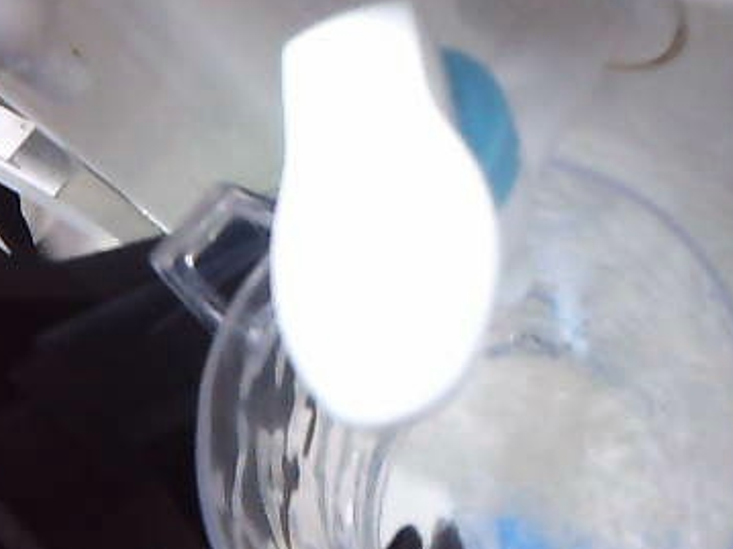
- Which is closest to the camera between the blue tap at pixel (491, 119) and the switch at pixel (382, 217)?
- The switch.
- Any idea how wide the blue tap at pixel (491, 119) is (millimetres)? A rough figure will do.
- ~20 mm.
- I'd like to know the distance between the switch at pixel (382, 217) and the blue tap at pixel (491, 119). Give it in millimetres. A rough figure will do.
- ~35 mm.
